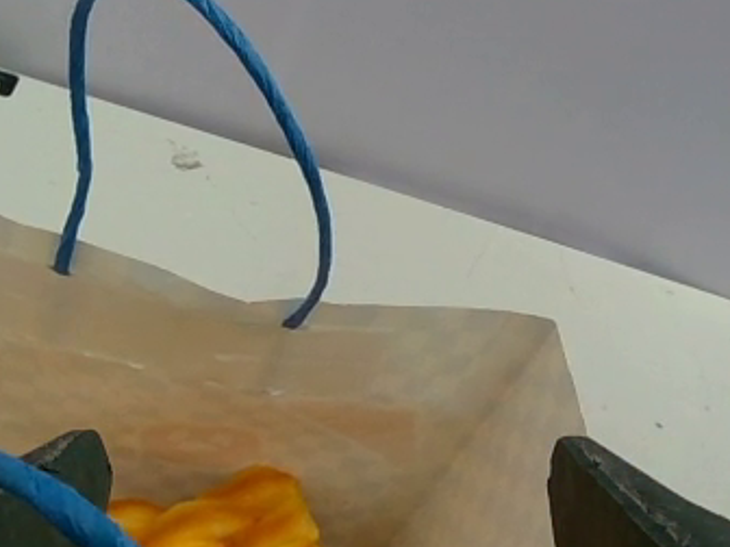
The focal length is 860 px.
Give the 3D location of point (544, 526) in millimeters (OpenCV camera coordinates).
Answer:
(59, 83, 274)

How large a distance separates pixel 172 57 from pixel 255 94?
0.251 feet

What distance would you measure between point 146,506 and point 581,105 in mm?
574

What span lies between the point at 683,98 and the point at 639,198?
0.361 feet

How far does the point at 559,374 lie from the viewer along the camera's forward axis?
29.2 cm

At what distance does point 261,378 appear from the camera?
0.298 meters

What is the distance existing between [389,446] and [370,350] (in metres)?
0.061

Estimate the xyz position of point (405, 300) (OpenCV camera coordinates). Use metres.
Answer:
(0.034, 0.024, 0.725)

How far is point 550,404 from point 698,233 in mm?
657

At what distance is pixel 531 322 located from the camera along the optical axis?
0.988ft

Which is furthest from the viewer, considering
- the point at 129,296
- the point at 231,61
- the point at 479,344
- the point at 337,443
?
the point at 231,61

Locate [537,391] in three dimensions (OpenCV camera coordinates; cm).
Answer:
(6.1, 4.2, 30.0)

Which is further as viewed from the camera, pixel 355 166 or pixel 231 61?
pixel 355 166

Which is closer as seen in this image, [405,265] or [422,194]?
[405,265]

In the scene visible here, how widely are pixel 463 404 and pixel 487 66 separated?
494mm

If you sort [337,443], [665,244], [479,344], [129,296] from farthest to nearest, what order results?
[665,244] > [337,443] > [479,344] > [129,296]

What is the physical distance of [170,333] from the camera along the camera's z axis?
27.7cm

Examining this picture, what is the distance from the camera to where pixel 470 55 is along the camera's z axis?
748 millimetres

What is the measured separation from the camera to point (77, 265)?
257 mm

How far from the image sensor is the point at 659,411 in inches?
29.51

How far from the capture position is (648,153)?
814 mm

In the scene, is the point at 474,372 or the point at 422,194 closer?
the point at 474,372

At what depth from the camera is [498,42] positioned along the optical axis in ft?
2.429
